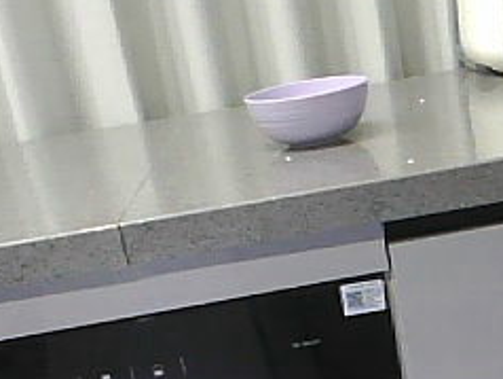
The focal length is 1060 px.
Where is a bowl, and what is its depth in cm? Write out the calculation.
Location: (303, 115)
Edges: (255, 120), (364, 104)
Span in the image = sqrt((364 - 255)**2 + (120 - 104)**2) = 110 px
True span ~ 11.4 cm
Distance from the camera = focal length * true span / span in the image = 1060 * 11.4 / 110 = 109.9 cm
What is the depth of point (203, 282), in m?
0.960
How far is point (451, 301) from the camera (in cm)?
98.9
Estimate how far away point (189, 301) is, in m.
0.967
